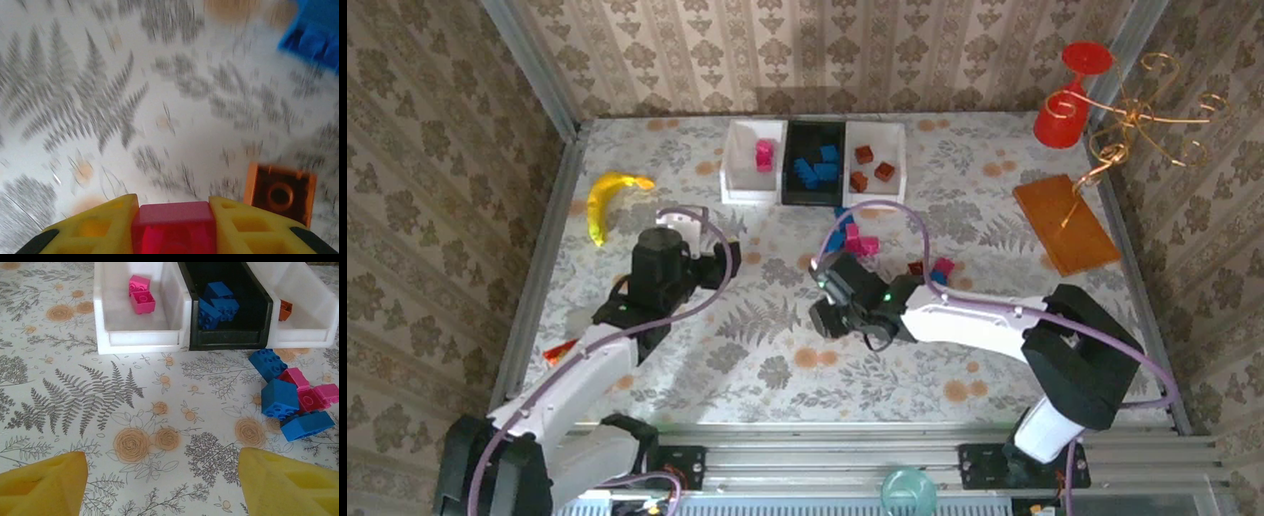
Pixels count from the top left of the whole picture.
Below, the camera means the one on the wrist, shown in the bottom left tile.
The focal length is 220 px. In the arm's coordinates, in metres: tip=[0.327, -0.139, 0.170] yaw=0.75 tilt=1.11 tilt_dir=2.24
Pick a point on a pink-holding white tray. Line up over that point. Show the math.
Pink-holding white tray: pixel (140, 343)
Where the gripper would land: (138, 509)
Offset right in the picture: about -0.010 m
Offset up in the picture: about 0.181 m
Picture right, in the arm's axes = (cos(yaw), sin(yaw)) = (cos(0.75), sin(0.75)) = (0.732, 0.682)
Picture up, in the arm's axes = (-sin(yaw), cos(yaw)) = (-0.682, 0.732)
Move = offset right * picture right + offset up * picture up = -0.010 * (0.732, 0.682) + 0.181 * (-0.682, 0.732) = (-0.131, 0.126) m
Goal = tip + move = (0.327, -0.139) + (-0.131, 0.126) = (0.196, -0.013) m
Length of the move = sqrt((-0.131)^2 + 0.126^2) = 0.182 m
Already lined up (within 0.02 m)? 0.182 >= 0.02, so no
